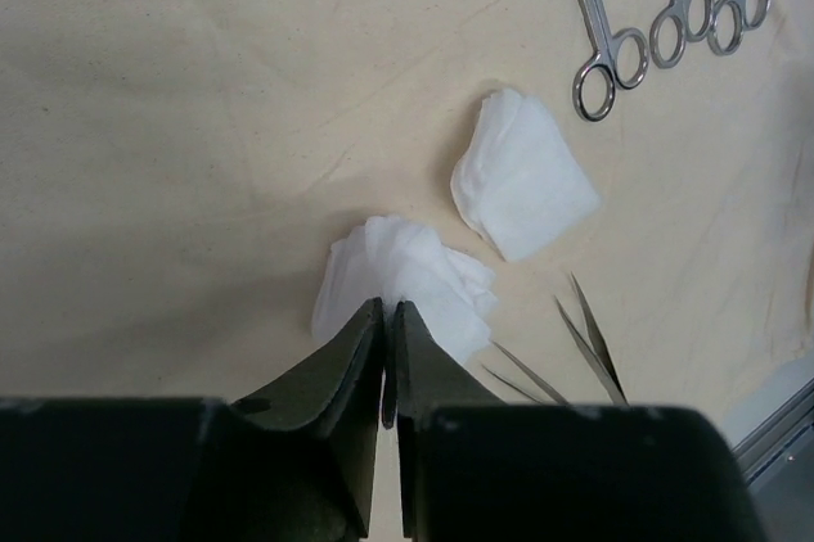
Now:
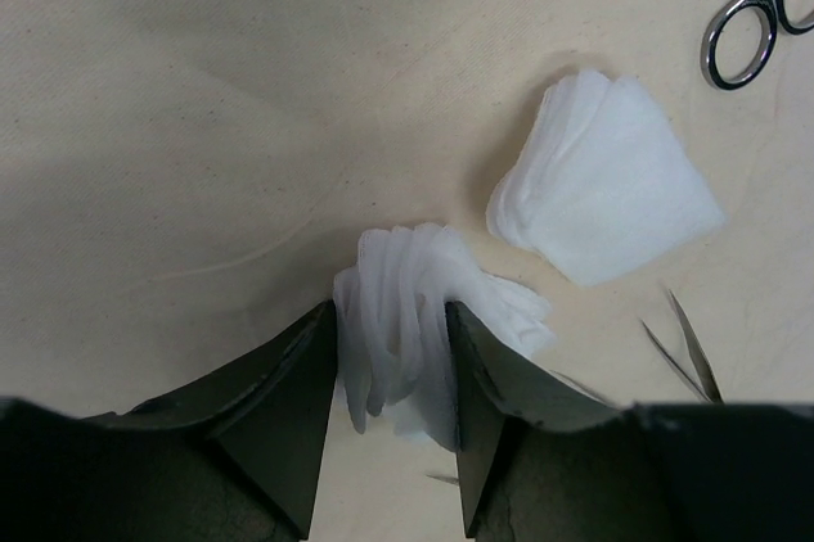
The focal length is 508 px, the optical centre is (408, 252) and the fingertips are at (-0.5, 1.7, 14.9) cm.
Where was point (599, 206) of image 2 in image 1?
[523, 186]
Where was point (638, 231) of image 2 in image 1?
[547, 210]
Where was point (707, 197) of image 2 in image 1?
[588, 185]
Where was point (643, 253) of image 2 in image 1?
[551, 229]
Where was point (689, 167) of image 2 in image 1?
[575, 163]
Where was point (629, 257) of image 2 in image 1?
[543, 232]
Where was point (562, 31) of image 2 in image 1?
[490, 66]
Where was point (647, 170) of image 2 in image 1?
[550, 161]
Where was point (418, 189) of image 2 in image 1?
[399, 168]
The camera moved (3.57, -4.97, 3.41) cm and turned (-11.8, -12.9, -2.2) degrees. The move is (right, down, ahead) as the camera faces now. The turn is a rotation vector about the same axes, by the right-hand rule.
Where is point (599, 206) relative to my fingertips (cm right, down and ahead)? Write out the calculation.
In image 1: (523, 186)
Lens distortion: small
With the camera's turn undone = (523, 186) rotated by (11.8, 12.9, 2.2) degrees = (667, 72)
Parallax in y = 72 - 206 = -134 px
Pixels from centre = 72 - 252 = -180 px
Depth = (focal length * move down - pixels from centre * move ahead) / parallax = (508 * (-4.97) - (-180) * 3.41) / (-134) = (-2524.76 - (-613.8)) / (-134) = -1910.96 / (-134) = 14.3 cm
Right of the camera = (x - centre x) * depth / focal length = (599 - 408) * 14.3 / 508 = 5.4 cm
Down from the camera = (y - centre y) * depth / focal length = (206 - 252) * 14.3 / 508 = -1.3 cm
From the fingertips = (right, down, depth) - fingertips = (5.4, -1.3, 14.3) - (-0.5, 1.7, 14.9) = (5.9, -3.0, -0.6) cm
Between the fingers? no
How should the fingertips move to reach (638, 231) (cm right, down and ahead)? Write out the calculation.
In image 1: (547, 210)
Lens distortion: small
With the camera's turn undone = (547, 210) rotated by (11.8, 12.9, 2.2) degrees = (694, 100)
Parallax in y = 100 - 231 = -131 px
Pixels from centre = 100 - 252 = -152 px
Depth = (focal length * move down - pixels from centre * move ahead) / parallax = (508 * (-4.97) - (-152) * 3.41) / (-131) = (-2524.76 - (-518.32)) / (-131) = -2006.44 / (-131) = 15.3 cm
Right of the camera = (x - centre x) * depth / focal length = (638 - 408) * 15.3 / 508 = 6.9 cm
Down from the camera = (y - centre y) * depth / focal length = (231 - 252) * 15.3 / 508 = -0.6 cm
From the fingertips = (right, down, depth) - fingertips = (6.9, -0.6, 15.3) - (-0.5, 1.7, 14.9) = (7.4, -2.3, 0.4) cm
Between the fingers? no
